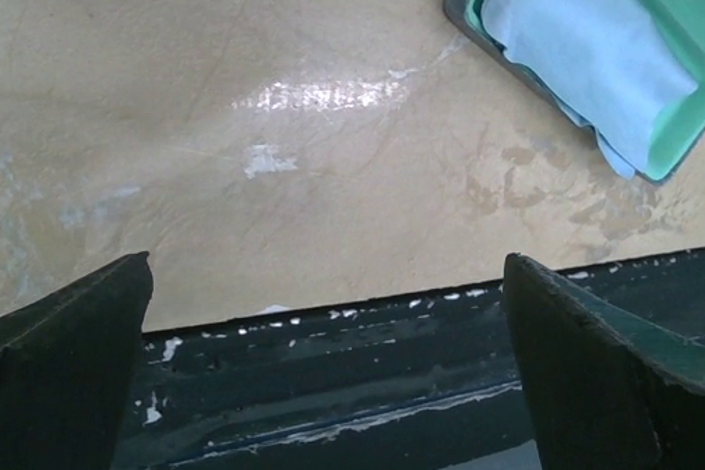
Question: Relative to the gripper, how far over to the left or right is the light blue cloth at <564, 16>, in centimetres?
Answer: right by 9.2 cm

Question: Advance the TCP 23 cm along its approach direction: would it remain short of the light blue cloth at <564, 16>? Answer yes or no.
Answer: no

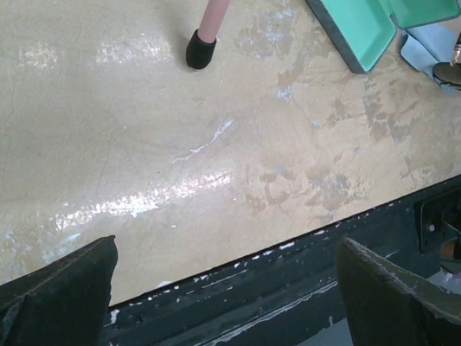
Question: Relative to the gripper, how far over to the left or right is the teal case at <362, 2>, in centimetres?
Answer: right by 12.5 cm

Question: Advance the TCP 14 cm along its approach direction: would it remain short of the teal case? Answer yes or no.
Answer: yes

